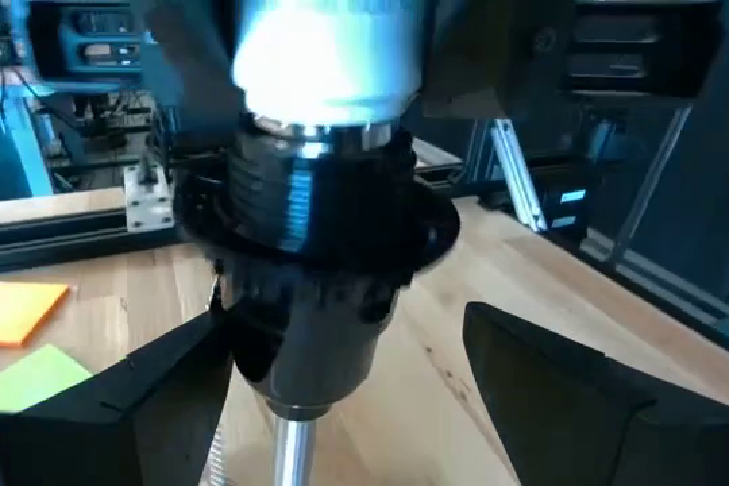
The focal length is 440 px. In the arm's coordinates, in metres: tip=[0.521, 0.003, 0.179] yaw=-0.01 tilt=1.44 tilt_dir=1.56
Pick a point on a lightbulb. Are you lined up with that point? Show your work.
Lightbulb: at (320, 54)
Going straight down, the gripper lands: below the picture
Offset right in the picture ≈ -0.008 m
Offset up in the picture ≈ -0.014 m (measured in the arm's xy plane; from this camera angle, the point appears above the landing spot)
Picture right, in the arm's axes = (cos(yaw), sin(yaw)) = (cos(-0.01), sin(-0.01)) = (1.000, -0.010)
Picture up, in the arm's axes = (-sin(yaw), cos(yaw)) = (0.010, 1.000)
Move = offset right · picture right + offset up · picture up = -0.008 · (1.000, -0.010) + (-0.014) · (0.010, 1.000) = (-0.008, -0.014) m
Goal = tip + move = (0.521, 0.003) + (-0.008, -0.014) = (0.513, -0.011) m
Distance to move = √((-0.008)² + (-0.014)²) = 0.016 m
Lined up (within 0.02 m)? 0.016 < 0.02, so yes
